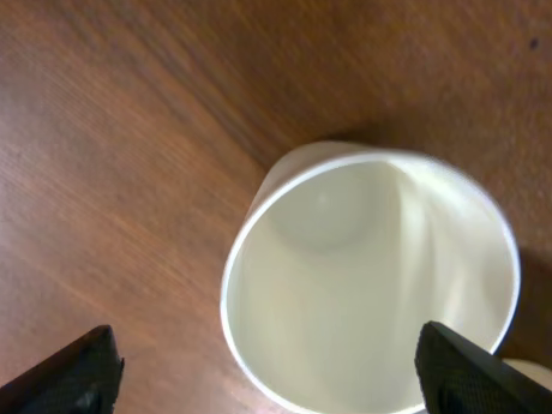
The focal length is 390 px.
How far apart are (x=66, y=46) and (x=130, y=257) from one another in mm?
96

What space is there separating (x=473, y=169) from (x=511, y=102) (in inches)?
1.27

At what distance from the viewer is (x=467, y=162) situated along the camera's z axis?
0.176 metres

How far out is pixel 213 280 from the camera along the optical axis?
7.54 inches

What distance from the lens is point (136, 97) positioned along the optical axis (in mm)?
165

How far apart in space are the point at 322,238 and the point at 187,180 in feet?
0.222

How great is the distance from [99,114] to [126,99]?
0.014 metres

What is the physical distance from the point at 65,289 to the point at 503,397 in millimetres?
191

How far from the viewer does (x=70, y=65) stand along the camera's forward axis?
0.525 feet

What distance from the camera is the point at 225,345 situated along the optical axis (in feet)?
0.666

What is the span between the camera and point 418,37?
16.0 centimetres

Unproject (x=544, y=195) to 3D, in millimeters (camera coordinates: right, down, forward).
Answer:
(126, -6, 182)

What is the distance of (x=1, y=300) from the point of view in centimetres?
19.2

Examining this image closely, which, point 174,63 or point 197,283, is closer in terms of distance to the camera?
point 174,63

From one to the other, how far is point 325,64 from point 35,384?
14.6 centimetres

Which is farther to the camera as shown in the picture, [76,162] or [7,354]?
[7,354]

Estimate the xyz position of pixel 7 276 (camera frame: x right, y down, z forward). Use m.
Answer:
(-0.132, 0.034, 0.189)

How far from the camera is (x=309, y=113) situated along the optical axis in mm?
168

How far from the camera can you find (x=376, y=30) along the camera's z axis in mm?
159

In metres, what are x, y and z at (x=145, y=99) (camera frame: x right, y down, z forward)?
(-0.055, -0.046, 0.165)
